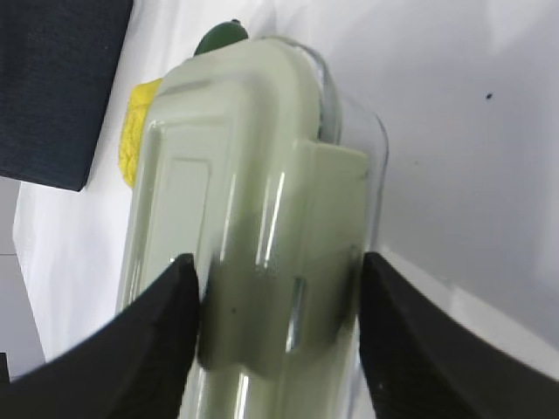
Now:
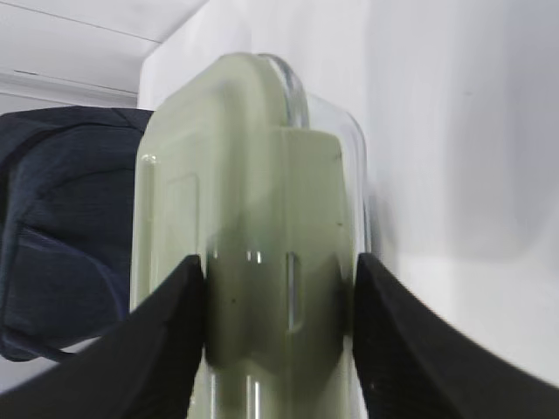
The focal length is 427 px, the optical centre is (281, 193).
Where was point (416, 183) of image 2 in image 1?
[306, 16]
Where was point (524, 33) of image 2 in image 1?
out of view
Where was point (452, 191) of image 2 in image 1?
[342, 25]
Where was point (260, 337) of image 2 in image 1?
moved
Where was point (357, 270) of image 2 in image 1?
on the gripper
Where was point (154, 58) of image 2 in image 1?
out of view
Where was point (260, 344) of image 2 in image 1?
moved
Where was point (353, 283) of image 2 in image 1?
on the gripper
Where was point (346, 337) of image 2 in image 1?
on the gripper
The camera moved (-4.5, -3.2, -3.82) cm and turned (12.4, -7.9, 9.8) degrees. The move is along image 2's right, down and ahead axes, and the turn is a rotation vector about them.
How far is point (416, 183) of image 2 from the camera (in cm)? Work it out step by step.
In image 1: (306, 16)
Lens distortion: small
With the camera's turn undone = (306, 16) rotated by (-12.4, 7.9, -9.8) degrees = (341, 109)
Shift in x = 341 - 416 = -75 px
Pixels from centre = 341 - 281 = 60 px
Depth = (focal length * move right - pixels from centre * move ahead) / shift = (427 * (-4.5) - 60 * (-3.82)) / (-75) = (-1921.5 - (-229.2)) / (-75) = -1692.3 / (-75) = 22.6 cm
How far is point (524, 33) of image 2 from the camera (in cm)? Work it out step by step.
In image 1: out of view, so can't triangulate
Depth: about 18.4 cm
